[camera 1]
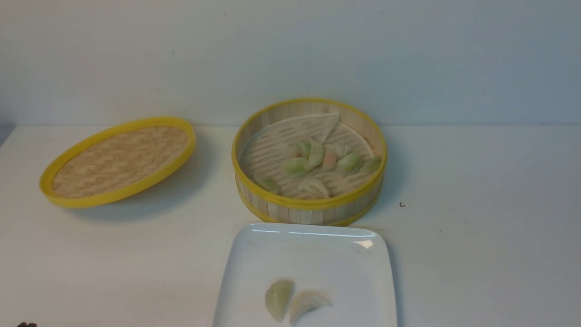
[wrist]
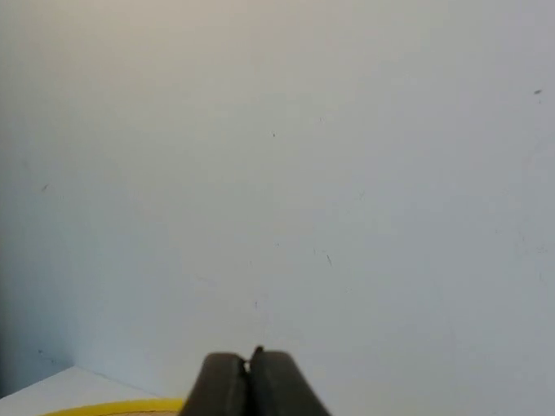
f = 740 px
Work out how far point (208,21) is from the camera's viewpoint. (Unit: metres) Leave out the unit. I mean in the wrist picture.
0.798

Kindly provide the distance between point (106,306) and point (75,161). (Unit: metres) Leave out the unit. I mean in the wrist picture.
0.209

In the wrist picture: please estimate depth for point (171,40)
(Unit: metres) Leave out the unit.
0.838

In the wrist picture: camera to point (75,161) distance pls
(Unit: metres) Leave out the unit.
0.997

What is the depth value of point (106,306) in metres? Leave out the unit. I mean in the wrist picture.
1.031

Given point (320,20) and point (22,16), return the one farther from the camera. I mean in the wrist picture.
point (22,16)

